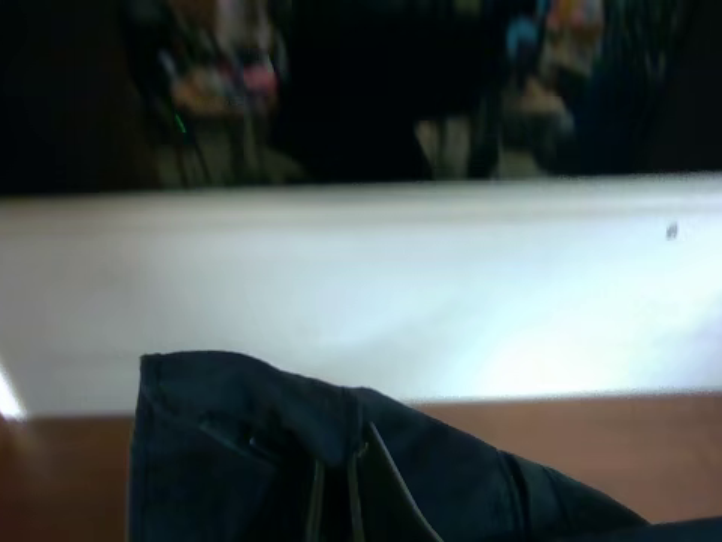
How far does the camera sit from the spot at pixel column 205, row 223? Give it in cm. Tell me briefly.
The depth is 64.4 cm.
Next, the distance between the spot at pixel column 715, row 119 and the spot at pixel column 578, row 378. Give it in cm. Tell me briefly.
They're about 44.6 cm apart.
Estimate how far from the lens the spot at pixel column 647, row 310 is. Give it in cm. Tell me briefly.
Roughly 78.5 cm.
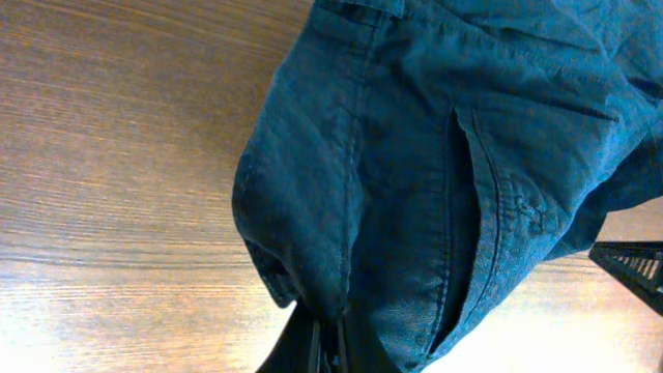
How far does the camera sit from the spot at pixel column 537, row 351? Give it in cm. Tell me briefly.
The depth is 43.2 cm.
Next, the distance between the spot at pixel column 116, row 37 and the spot at pixel column 91, row 206. Give it in cm. Tell me briefly.
They're about 11.0 cm apart.
Estimate how far from the lens the spot at pixel column 249, row 60 is. Give it in cm. Tell me briefly.
Roughly 24.0 cm.
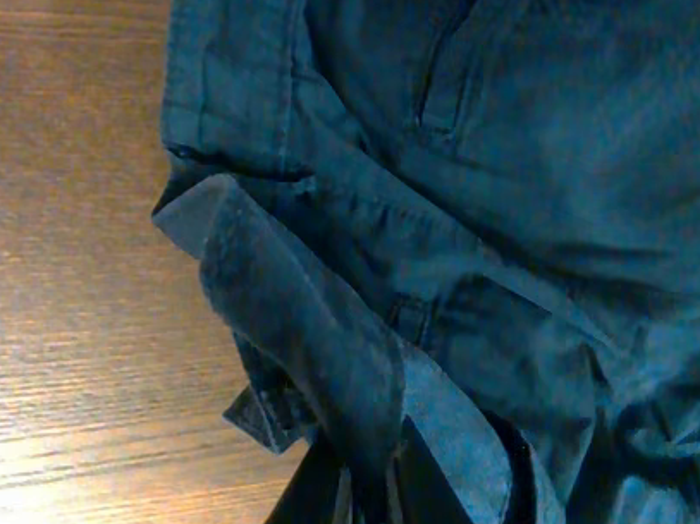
How far does the camera sit from the spot at pixel column 382, row 234? Give it in cm. Tell me briefly.
The depth is 22.5 cm.
Next, the distance between the spot at pixel column 239, row 131 and the spot at pixel column 645, row 133. Give it in cm. Tell me briefly.
They're about 16.6 cm apart.
Estimate how far from the lens the spot at pixel column 294, row 497 is. Give it in cm. Tell me briefly.
Roughly 6.7 cm.
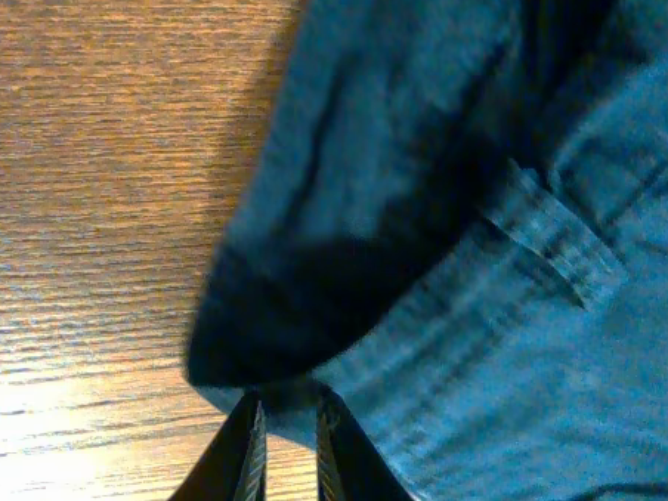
How far does the camera sit from the spot at pixel column 21, row 393? Give it in cm. Tell me briefly.
The depth is 10.9 cm.
Next, the distance between the spot at pixel column 2, row 379 and the spot at pixel column 21, row 489. Give it in cm. Tell me briefly.
They're about 3.1 cm apart.
Estimate how far from the lens the spot at pixel column 288, row 358 is. Give it in cm. Tell me briefly.
Roughly 11.9 cm.
